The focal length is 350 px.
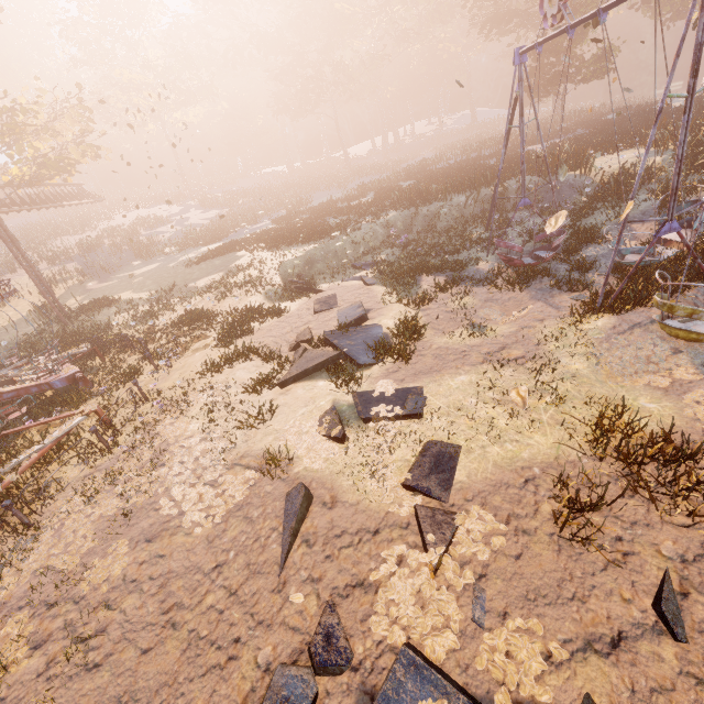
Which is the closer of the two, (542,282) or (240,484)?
(240,484)

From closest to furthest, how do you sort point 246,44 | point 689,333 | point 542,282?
point 689,333 < point 542,282 < point 246,44

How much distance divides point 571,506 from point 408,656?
2.85m

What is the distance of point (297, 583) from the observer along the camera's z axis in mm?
4961

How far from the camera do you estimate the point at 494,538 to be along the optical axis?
474 cm

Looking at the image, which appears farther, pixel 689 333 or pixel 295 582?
pixel 689 333

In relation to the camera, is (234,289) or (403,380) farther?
(234,289)

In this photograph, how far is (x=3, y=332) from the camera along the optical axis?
22766 millimetres

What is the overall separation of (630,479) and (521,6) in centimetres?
6118

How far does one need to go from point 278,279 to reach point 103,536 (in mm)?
13056

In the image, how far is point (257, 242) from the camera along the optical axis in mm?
24984

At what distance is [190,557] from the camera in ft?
18.8

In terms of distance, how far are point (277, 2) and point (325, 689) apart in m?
66.2

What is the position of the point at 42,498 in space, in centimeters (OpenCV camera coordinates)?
(-666, 316, 757)

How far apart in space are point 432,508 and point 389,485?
2.79 ft

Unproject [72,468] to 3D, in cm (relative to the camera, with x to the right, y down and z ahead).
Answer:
(-664, 275, 834)

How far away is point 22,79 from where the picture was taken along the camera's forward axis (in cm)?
6500

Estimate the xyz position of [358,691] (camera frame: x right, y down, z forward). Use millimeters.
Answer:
(65, 3666, 3803)

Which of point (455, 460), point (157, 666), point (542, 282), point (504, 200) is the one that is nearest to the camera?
point (157, 666)

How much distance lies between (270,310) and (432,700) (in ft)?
42.5

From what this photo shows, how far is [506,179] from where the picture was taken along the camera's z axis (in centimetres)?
2088

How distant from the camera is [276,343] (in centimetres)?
1117

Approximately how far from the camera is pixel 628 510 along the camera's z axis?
4.62 meters
